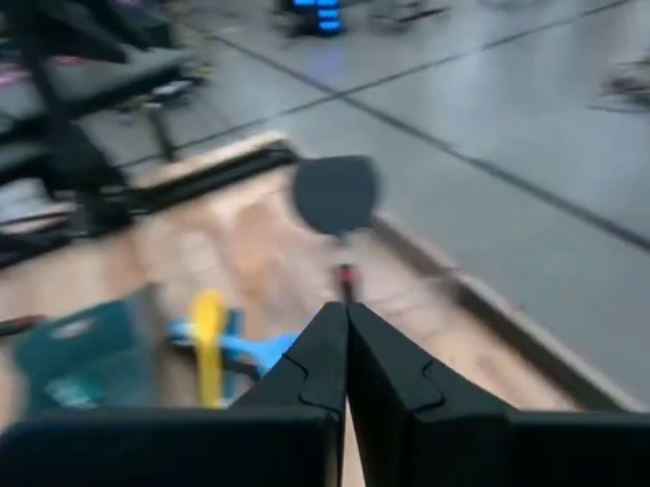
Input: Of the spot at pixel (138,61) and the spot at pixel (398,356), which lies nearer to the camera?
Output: The spot at pixel (398,356)
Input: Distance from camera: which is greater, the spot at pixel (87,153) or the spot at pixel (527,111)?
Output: The spot at pixel (527,111)
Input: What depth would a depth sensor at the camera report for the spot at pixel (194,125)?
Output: 3.38 m
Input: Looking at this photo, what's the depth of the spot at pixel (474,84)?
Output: 3.37 m
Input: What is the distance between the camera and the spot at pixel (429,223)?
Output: 2.09 m
